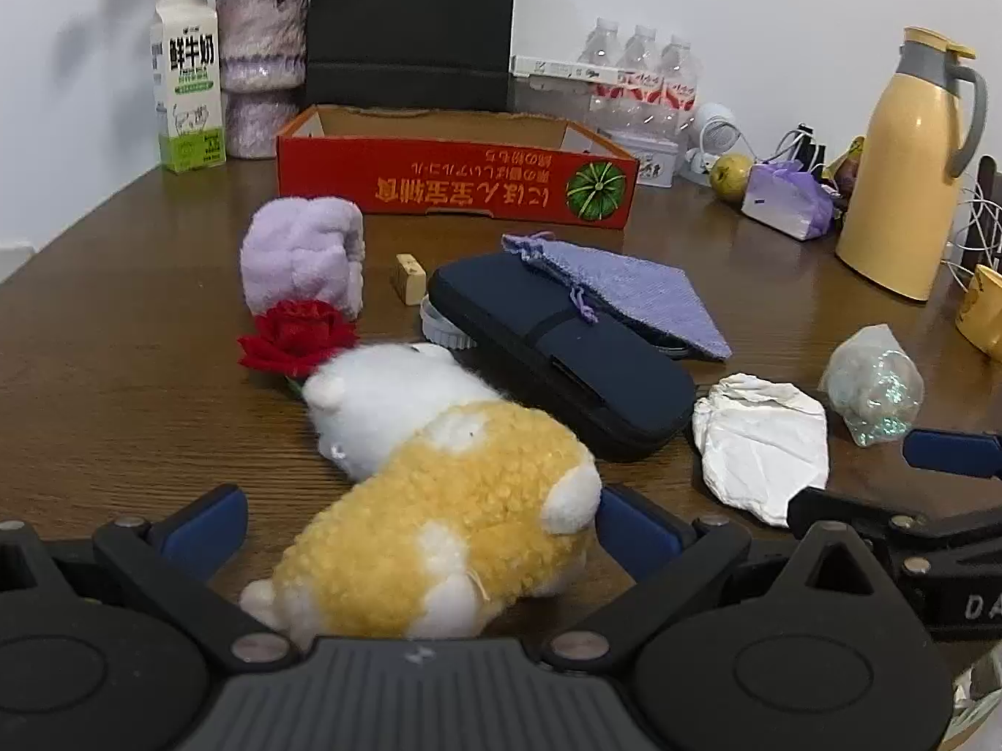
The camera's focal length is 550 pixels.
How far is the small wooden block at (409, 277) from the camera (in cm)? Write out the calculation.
Real size ≈ 3.3 cm
Edge pixels: (409, 254), (409, 305)
Size in pixels = 305 - 254 = 51 px
Distance from the camera = focal length · real size / size in pixels = 550 · 3.3 / 51 = 35.6 cm
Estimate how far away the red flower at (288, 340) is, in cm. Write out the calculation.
Real size ≈ 5.0 cm
Edge pixels: (248, 367), (336, 310)
Size in pixels = √((336 - 248)² + (367 - 310)²) = 105 px
Distance from the camera = focal length · real size / size in pixels = 550 · 5.0 / 105 = 26.2 cm
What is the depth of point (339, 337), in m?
0.25
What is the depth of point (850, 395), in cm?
22.7
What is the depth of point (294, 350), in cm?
24.0
